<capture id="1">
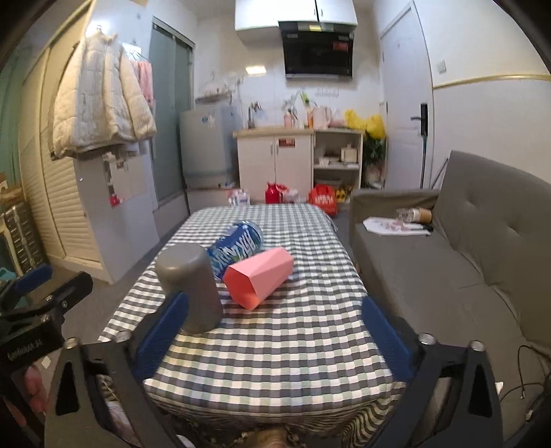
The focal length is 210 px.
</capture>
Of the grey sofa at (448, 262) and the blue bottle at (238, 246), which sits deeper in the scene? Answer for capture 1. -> The grey sofa
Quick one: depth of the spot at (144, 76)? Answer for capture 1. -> 97.9 cm
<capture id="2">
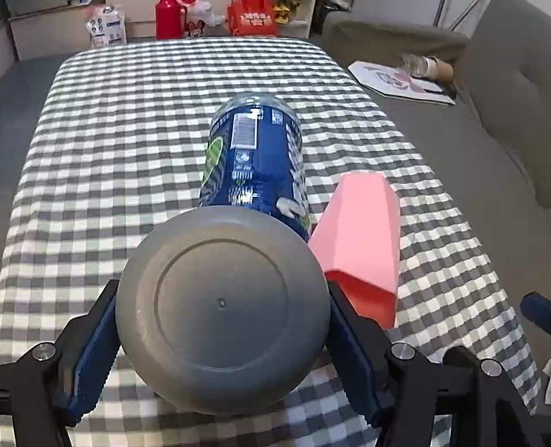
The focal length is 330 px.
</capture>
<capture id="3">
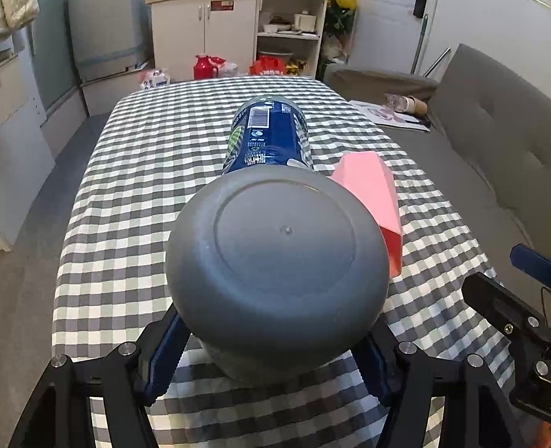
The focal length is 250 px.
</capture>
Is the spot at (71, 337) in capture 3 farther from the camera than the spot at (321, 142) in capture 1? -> No
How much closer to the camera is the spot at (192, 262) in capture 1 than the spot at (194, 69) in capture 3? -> 100.4 cm
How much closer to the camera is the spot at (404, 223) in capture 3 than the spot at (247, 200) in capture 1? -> 174.7 cm
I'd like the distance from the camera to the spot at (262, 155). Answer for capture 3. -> 15.0 cm
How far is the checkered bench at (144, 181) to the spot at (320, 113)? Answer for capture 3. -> 26.3 cm
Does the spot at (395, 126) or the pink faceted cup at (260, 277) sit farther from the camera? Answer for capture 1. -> The spot at (395, 126)
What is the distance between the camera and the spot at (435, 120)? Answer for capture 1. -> 95.9 cm
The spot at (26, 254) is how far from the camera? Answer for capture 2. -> 18.4 cm
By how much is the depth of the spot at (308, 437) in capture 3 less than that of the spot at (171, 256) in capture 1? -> 12.0 cm
